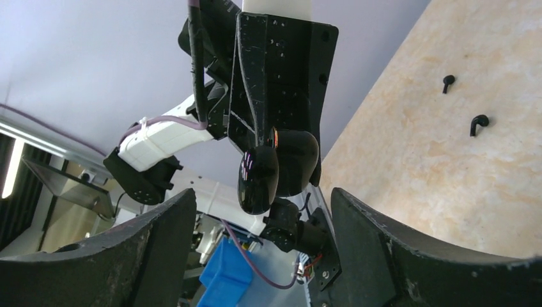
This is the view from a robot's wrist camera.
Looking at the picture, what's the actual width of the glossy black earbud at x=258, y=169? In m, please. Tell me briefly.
The glossy black earbud at x=258, y=169 measures 0.024 m across.
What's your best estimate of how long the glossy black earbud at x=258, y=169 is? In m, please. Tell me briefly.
The overall length of the glossy black earbud at x=258, y=169 works out to 0.041 m.
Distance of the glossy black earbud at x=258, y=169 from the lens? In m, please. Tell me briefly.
From the viewpoint of this photo, the glossy black earbud at x=258, y=169 is 0.152 m away.
